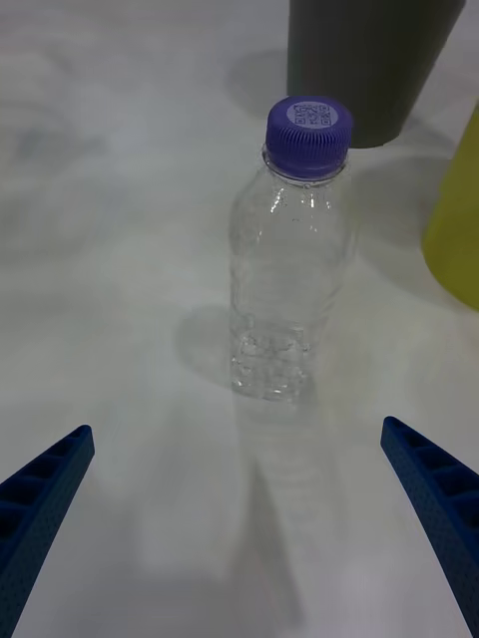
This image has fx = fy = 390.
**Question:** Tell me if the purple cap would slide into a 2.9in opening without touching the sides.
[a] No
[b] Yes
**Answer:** [b] Yes

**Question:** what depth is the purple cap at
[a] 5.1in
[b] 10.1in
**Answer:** [a] 5.1in

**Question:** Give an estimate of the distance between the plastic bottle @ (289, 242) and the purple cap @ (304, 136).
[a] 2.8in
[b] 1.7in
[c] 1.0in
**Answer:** [b] 1.7in

